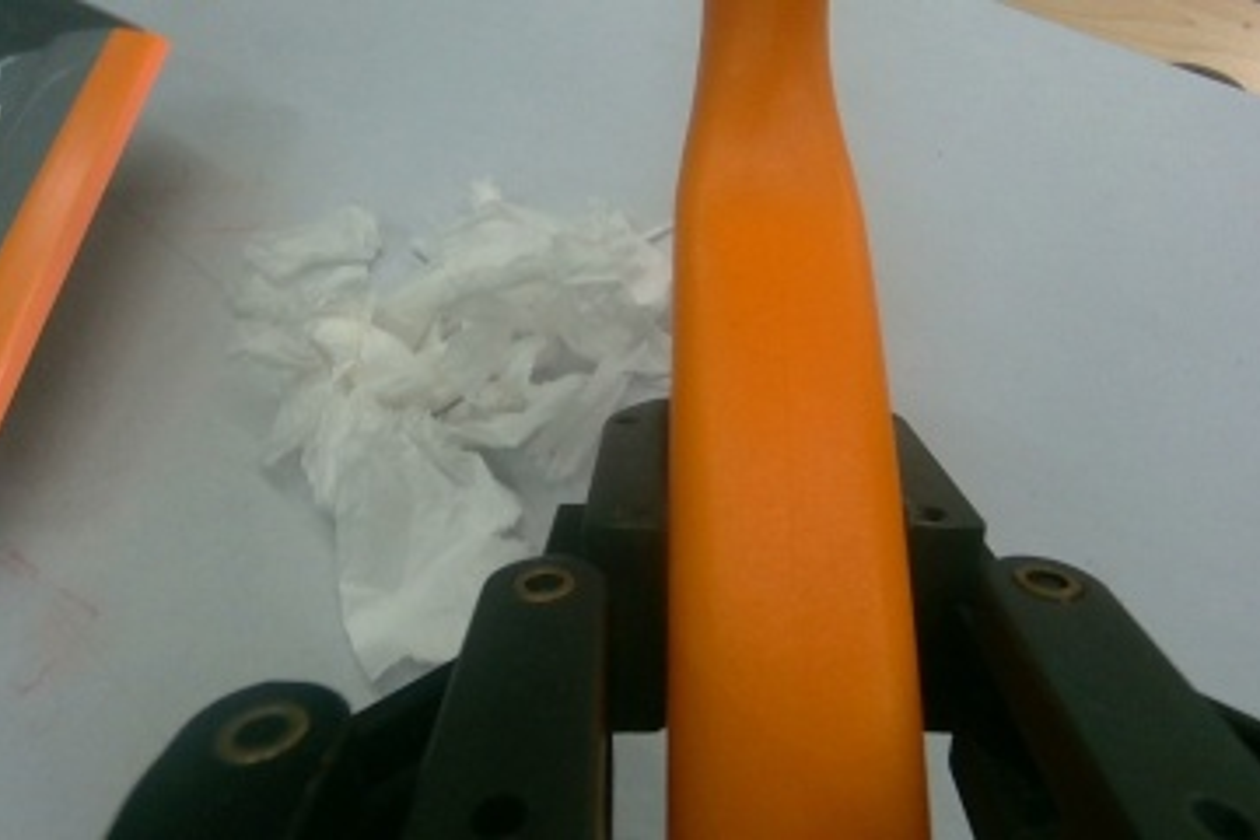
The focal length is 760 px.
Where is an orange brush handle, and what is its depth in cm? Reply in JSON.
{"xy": [792, 680], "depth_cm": 6.8}
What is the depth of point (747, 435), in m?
0.079
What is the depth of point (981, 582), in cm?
7.4
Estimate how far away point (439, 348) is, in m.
0.217
